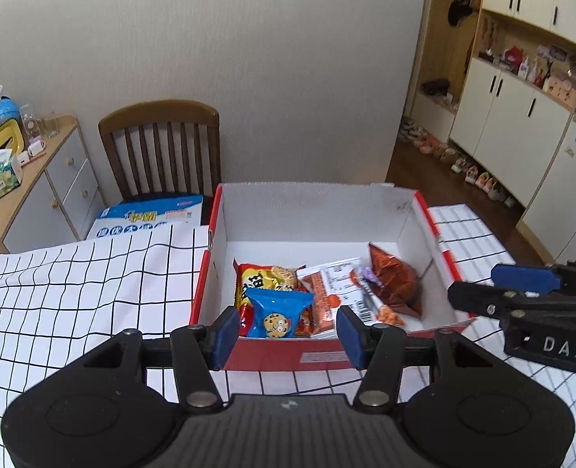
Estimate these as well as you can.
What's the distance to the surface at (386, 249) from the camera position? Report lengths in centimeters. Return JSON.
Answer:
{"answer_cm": 45.6}
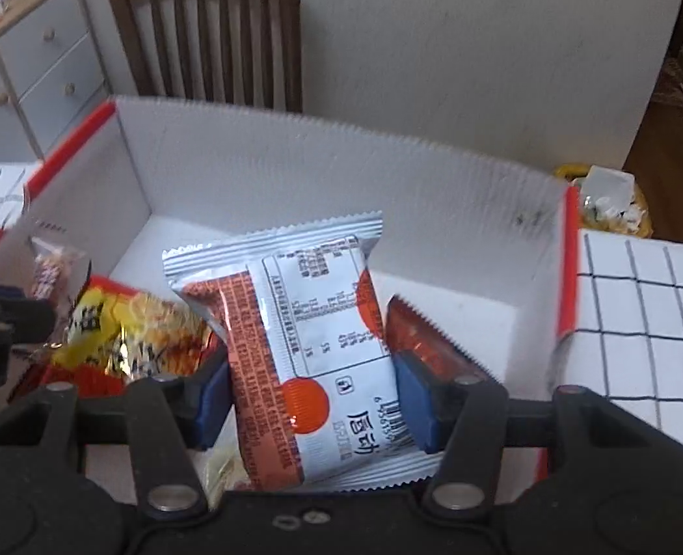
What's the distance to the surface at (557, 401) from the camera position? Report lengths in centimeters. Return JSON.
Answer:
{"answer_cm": 8.6}
